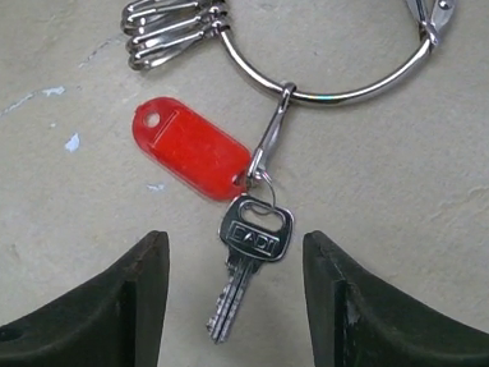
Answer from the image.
If a laser pointer held at the red tag @ (178, 137) put its dot on the silver key @ (252, 244), in which direction across the image was it shining, right or left? right
To crop away whatever lies beyond the red tag @ (178, 137), on the side opposite the silver key @ (252, 244), which edge of the image would you trim, right or left? left
If objects in the photo were listed from top to bottom, which of the silver key @ (252, 244) or the red tag @ (178, 137) would come earlier? the red tag
